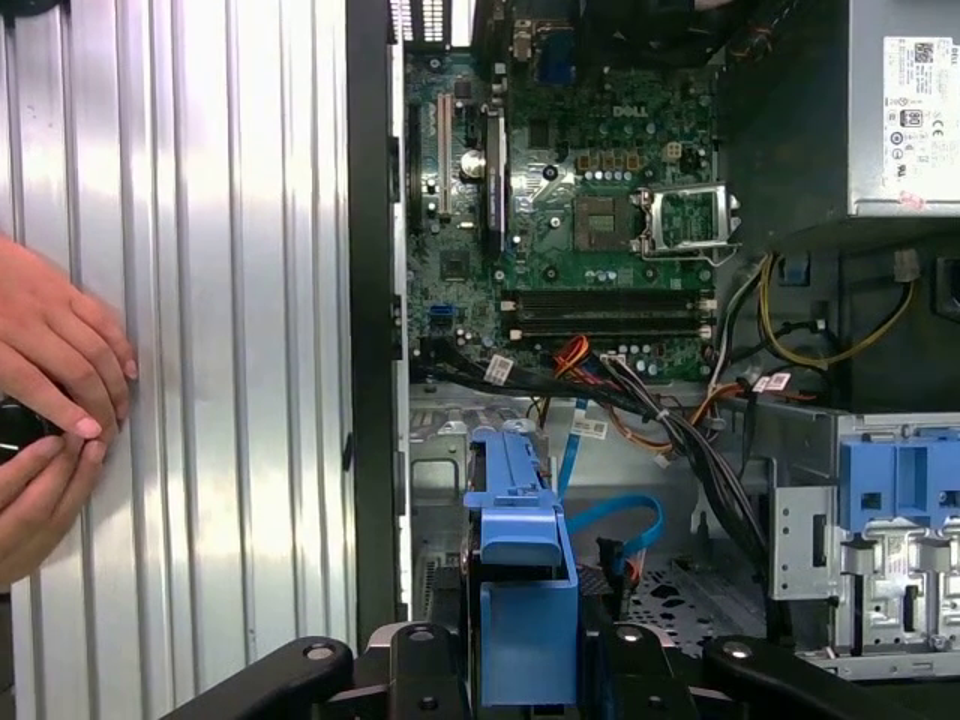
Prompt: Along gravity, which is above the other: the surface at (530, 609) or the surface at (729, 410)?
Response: The surface at (530, 609)

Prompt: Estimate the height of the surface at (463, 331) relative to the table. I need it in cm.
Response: 2.3 cm

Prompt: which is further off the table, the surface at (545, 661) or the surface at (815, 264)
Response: The surface at (545, 661)

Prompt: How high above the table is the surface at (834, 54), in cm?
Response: 13.7 cm

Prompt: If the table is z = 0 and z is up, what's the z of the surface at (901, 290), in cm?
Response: 6.6 cm

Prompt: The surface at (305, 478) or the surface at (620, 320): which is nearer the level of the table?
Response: The surface at (305, 478)

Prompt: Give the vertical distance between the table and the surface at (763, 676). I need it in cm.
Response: 36.3 cm

